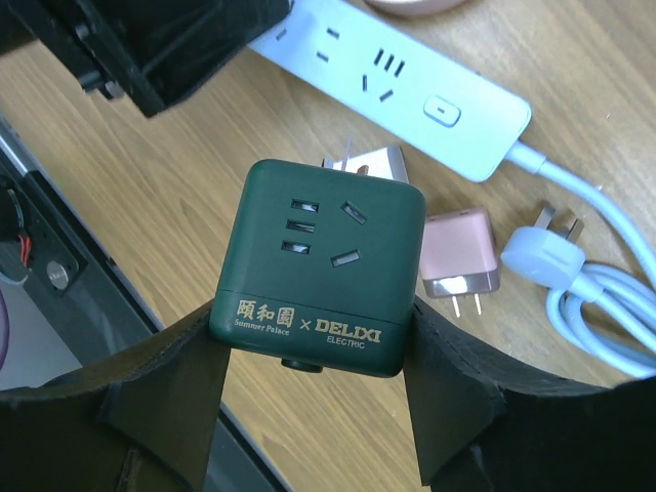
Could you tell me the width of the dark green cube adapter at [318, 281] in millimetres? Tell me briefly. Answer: Approximately 54 mm.
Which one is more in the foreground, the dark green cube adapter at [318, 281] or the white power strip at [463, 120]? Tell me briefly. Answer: Should be the dark green cube adapter.
